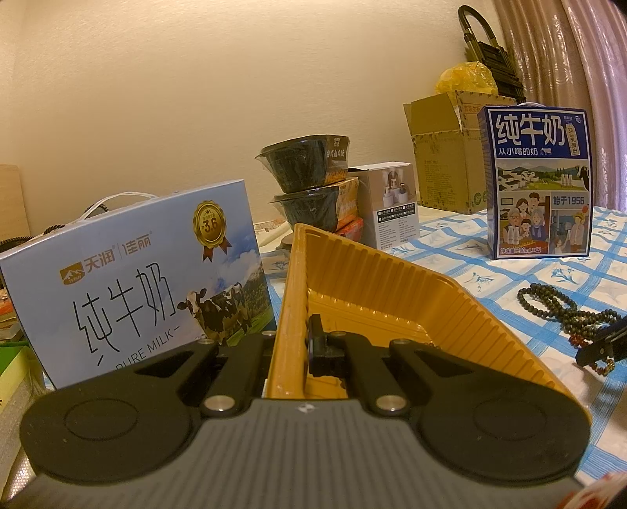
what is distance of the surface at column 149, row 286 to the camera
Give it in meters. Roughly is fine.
0.21 m.
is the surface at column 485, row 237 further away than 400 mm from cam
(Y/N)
Y.
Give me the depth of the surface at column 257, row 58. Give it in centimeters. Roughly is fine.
98 cm.
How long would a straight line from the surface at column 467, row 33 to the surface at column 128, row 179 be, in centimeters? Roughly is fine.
191 cm.
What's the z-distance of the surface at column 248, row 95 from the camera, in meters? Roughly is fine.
1.01 m.
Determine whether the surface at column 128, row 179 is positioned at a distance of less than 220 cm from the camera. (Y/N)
Y.
